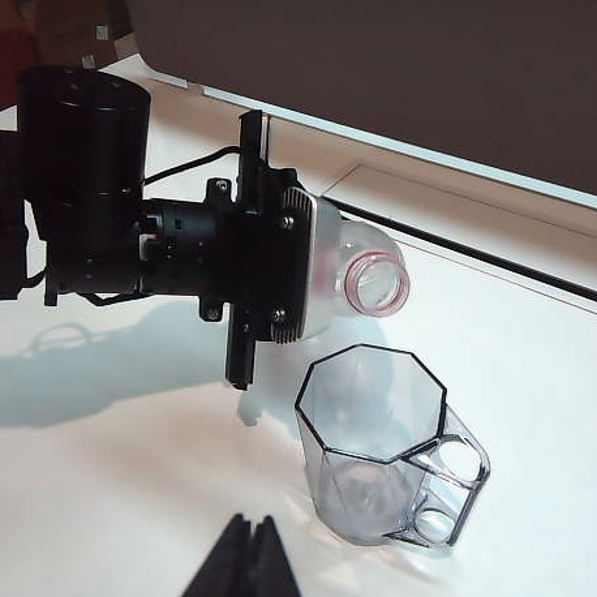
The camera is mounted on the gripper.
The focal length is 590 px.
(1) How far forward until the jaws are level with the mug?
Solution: about 14.9 cm
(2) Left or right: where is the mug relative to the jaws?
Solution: right
